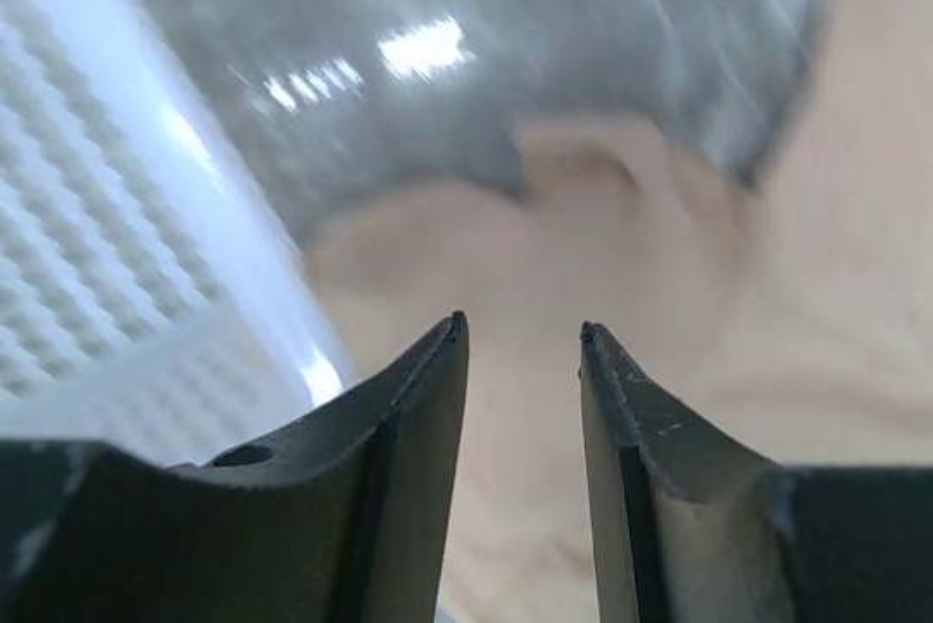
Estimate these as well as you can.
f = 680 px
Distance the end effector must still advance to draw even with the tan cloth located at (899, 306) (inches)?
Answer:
About 2.6 inches.
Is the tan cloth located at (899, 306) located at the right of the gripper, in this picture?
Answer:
yes
